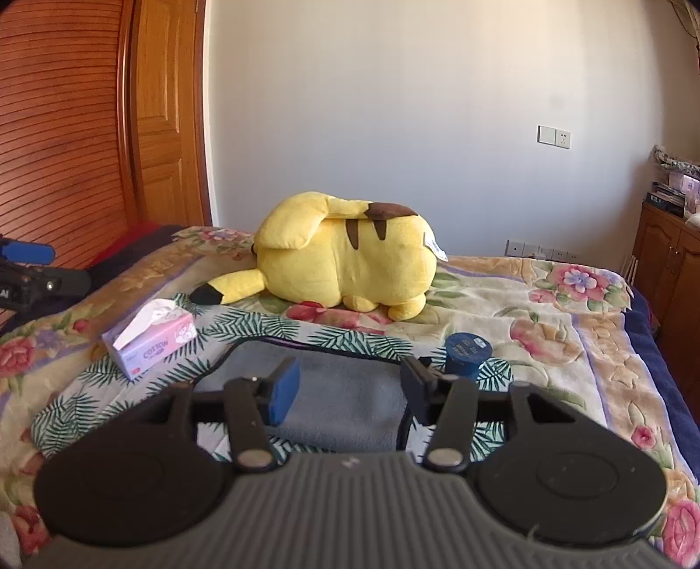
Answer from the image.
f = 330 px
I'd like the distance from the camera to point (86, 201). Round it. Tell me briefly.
The depth is 66 cm.
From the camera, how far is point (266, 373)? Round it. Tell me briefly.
About 45 cm from the camera.
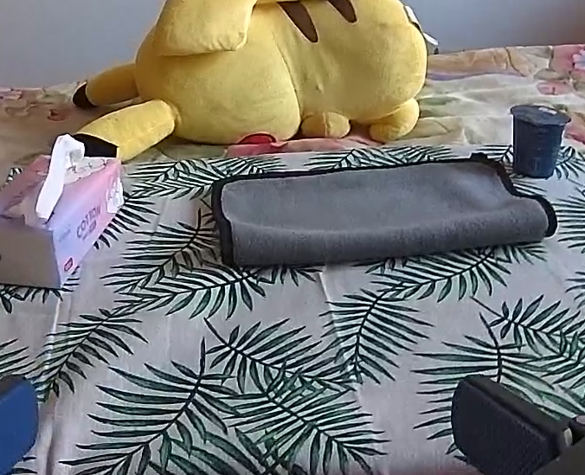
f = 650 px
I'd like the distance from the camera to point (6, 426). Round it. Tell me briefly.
The depth is 12 cm.
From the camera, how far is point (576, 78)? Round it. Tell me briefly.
About 104 cm from the camera.
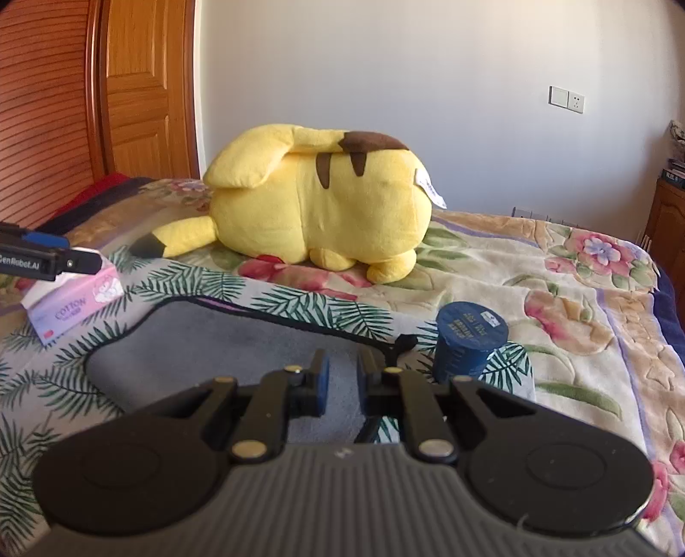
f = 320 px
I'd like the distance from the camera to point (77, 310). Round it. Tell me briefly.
The depth is 31 cm.
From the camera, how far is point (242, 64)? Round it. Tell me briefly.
About 135 cm from the camera.
